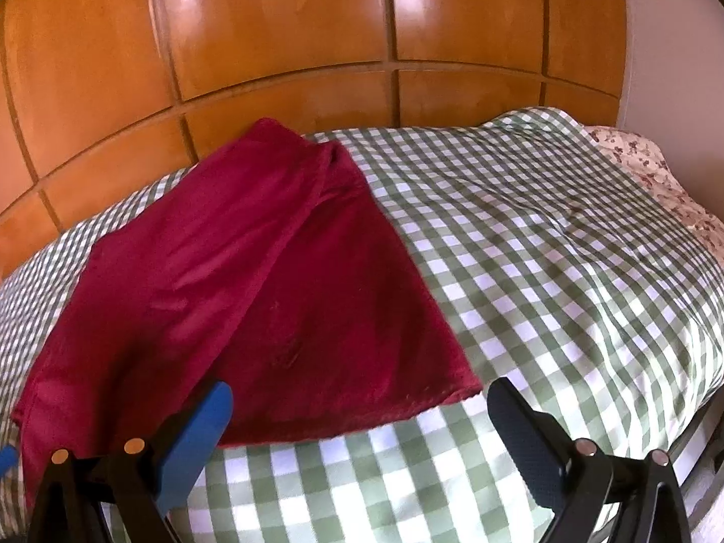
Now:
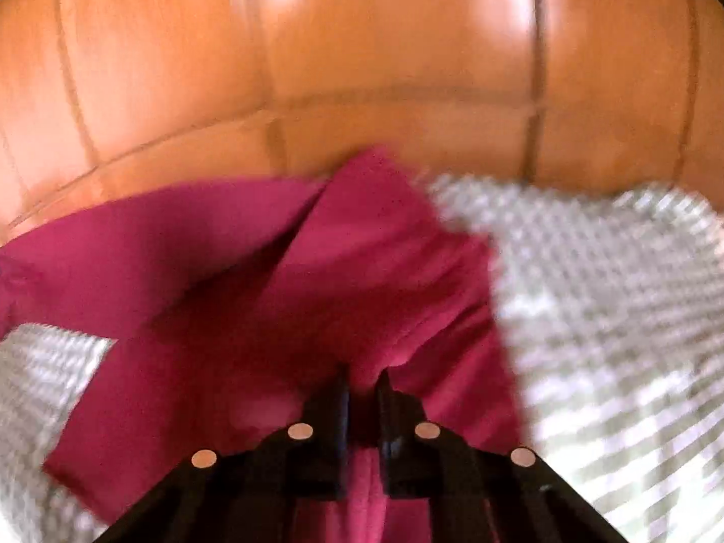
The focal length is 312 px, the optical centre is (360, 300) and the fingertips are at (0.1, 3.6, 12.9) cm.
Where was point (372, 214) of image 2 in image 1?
[257, 158]
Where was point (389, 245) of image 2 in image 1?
[268, 173]
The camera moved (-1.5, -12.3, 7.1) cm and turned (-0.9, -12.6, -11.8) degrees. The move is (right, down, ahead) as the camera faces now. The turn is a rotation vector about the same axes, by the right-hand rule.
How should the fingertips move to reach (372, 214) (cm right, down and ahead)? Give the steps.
Match in image 1: (257, 158)
Lens distortion: too large to triangulate
Depth by eye: about 29.0 cm
Right of the camera = (x - centre x) * depth / focal length = (372 - 360) * 29.0 / 312 = 1.1 cm
Down from the camera = (y - centre y) * depth / focal length = (214 - 300) * 29.0 / 312 = -8.0 cm
From the fingertips = (right, down, depth) - fingertips = (1.1, -8.0, 29.0) - (0.1, 3.6, 12.9) = (1.0, -11.6, 16.1) cm
Between the fingers? no
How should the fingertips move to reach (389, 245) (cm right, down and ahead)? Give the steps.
Match in image 1: (268, 173)
Lens distortion: too large to triangulate
Depth by eye: about 26.8 cm
Right of the camera = (x - centre x) * depth / focal length = (389 - 360) * 26.8 / 312 = 2.5 cm
Down from the camera = (y - centre y) * depth / focal length = (245 - 300) * 26.8 / 312 = -4.7 cm
From the fingertips = (right, down, depth) - fingertips = (2.5, -4.7, 26.8) - (0.1, 3.6, 12.9) = (2.4, -8.3, 13.9) cm
Between the fingers? no
